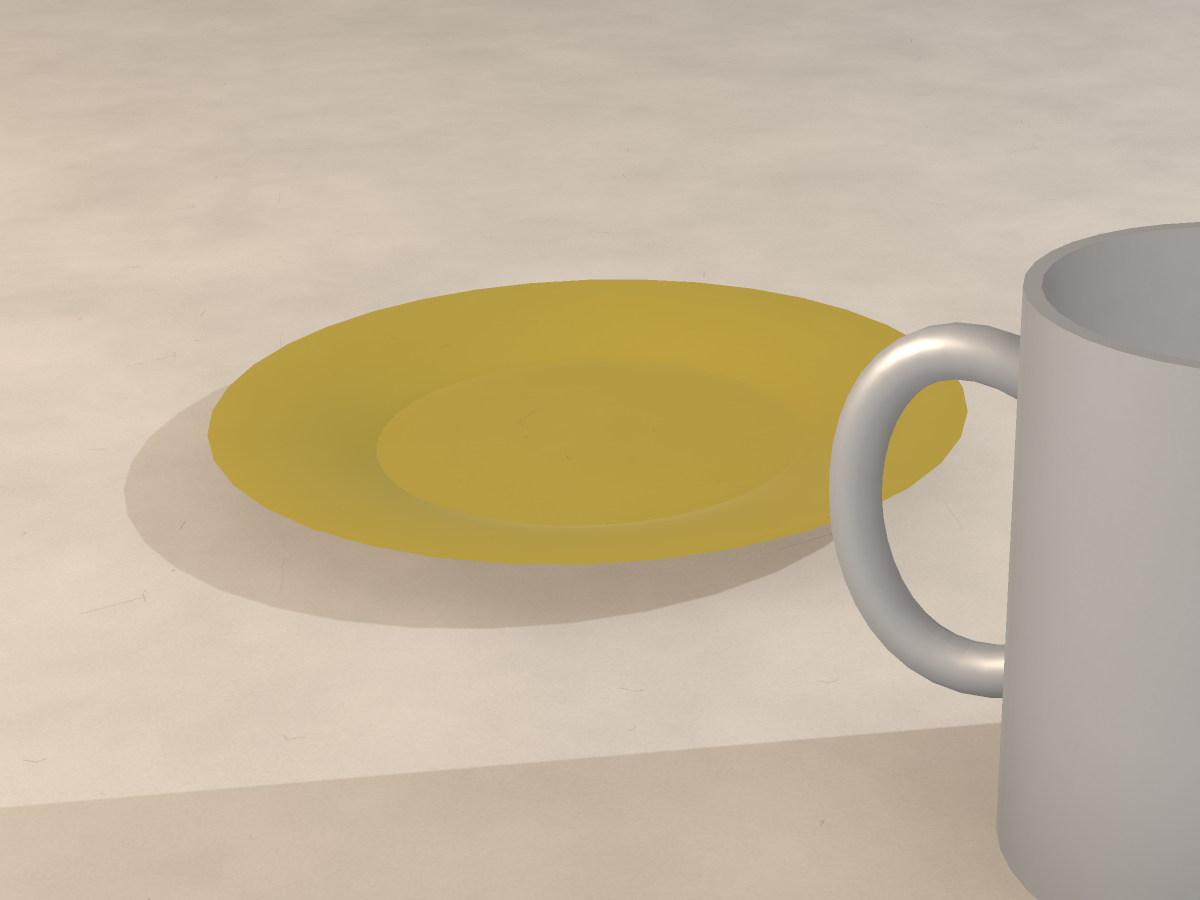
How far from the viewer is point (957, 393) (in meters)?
0.54

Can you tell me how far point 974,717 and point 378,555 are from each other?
0.15m

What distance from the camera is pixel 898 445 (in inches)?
20.27

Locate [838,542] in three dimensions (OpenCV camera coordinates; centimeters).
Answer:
(4.4, 1.7, 38.8)

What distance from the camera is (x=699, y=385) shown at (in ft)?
1.90

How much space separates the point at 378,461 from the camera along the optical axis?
0.54 meters

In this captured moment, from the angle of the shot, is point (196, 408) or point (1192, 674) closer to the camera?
point (1192, 674)

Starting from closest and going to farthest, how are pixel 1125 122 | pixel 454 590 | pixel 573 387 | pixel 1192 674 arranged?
pixel 1192 674, pixel 454 590, pixel 573 387, pixel 1125 122

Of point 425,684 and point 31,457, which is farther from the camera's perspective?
point 31,457

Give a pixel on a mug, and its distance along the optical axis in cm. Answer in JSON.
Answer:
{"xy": [1071, 560], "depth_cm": 33.3}

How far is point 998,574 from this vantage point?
476 millimetres

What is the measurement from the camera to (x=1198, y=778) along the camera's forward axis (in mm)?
330

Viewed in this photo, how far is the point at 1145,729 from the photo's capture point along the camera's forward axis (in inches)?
13.06

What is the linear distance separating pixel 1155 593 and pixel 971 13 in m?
0.77

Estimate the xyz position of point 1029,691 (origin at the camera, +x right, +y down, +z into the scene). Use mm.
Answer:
(72, 41, 352)

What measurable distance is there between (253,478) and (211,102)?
456 mm

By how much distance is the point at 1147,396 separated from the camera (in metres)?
0.31

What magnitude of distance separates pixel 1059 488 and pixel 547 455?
0.22m
